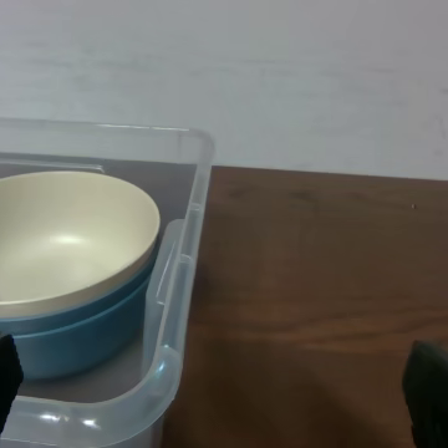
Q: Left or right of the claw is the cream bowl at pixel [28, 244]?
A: Left
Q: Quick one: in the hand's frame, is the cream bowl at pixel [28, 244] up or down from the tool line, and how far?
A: Down: 83 millimetres
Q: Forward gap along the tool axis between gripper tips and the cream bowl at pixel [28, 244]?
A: 221 millimetres
